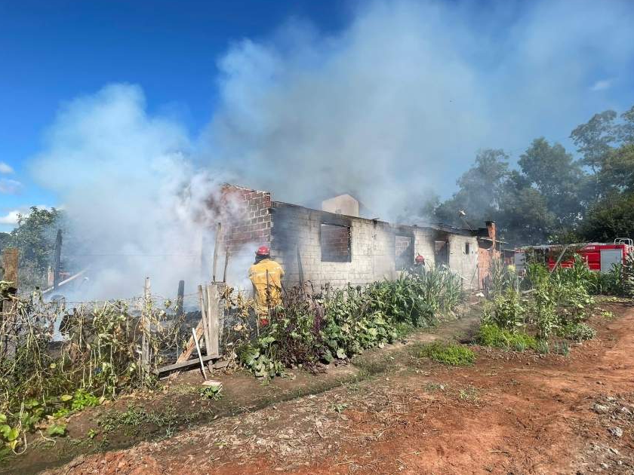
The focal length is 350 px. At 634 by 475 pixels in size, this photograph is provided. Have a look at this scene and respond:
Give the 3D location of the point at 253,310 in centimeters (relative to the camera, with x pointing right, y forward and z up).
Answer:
(-106, 586, -122)

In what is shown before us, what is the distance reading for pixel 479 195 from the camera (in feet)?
126

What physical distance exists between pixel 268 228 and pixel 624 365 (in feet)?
23.1

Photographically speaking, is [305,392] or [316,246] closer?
[305,392]

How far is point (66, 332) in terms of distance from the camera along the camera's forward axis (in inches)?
168

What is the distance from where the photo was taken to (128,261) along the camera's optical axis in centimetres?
1137

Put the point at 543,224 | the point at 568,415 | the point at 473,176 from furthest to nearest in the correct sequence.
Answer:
the point at 473,176 → the point at 543,224 → the point at 568,415

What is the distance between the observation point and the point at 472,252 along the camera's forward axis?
16841mm

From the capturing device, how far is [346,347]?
20.5 ft

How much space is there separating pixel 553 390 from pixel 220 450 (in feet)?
13.0

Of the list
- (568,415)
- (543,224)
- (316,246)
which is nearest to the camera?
(568,415)

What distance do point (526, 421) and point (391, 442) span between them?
1464 mm

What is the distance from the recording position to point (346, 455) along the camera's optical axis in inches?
116

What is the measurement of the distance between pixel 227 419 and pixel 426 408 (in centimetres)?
219

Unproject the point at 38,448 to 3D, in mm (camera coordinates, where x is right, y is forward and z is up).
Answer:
(-2646, 3322, -2015)

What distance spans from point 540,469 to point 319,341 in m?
3.59

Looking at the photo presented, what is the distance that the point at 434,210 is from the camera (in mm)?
38172

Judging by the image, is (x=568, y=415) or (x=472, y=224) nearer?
(x=568, y=415)

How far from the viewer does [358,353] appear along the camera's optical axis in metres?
6.33

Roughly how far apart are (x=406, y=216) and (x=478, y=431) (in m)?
22.2

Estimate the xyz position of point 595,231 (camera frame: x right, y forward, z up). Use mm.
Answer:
(20110, 25270, 455)

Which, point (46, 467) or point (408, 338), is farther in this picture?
point (408, 338)

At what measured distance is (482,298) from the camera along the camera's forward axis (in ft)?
40.5
